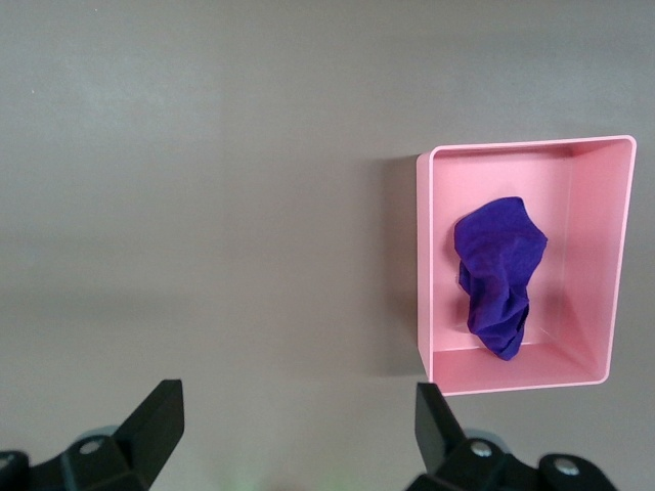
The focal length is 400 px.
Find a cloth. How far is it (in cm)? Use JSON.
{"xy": [498, 272], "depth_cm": 52.4}
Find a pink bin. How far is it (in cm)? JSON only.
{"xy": [425, 266], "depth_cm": 52.3}
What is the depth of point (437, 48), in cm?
51.4
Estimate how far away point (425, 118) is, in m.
0.53
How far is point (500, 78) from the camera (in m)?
0.53
